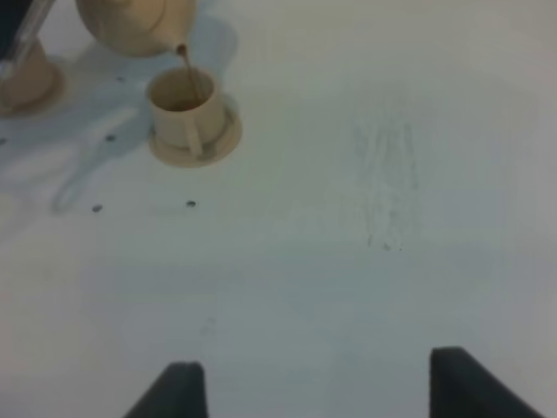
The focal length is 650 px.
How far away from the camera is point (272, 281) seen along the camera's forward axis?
0.39 meters

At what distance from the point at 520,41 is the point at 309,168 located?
8.17 inches

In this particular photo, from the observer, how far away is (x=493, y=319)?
0.36 m

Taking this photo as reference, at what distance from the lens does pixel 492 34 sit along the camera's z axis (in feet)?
1.69

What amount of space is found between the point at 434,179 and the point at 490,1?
0.20 meters

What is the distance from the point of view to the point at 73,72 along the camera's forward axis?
523mm

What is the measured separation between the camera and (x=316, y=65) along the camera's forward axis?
508 millimetres

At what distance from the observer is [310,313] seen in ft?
1.21

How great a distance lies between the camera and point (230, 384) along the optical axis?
13.61 inches

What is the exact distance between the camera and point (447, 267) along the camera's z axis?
15.06 inches

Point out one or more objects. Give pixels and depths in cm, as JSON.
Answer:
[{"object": "pouring teapot", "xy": [137, 4], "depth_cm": 37.8}]

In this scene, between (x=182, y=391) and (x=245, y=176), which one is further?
(x=245, y=176)

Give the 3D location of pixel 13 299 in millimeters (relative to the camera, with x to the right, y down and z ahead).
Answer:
(-156, 54, 389)

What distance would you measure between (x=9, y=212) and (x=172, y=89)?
0.14m

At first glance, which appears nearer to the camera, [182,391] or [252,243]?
[182,391]

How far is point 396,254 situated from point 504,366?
0.287 feet

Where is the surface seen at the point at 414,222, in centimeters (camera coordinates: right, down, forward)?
(8.5, 0.9, 40.5)
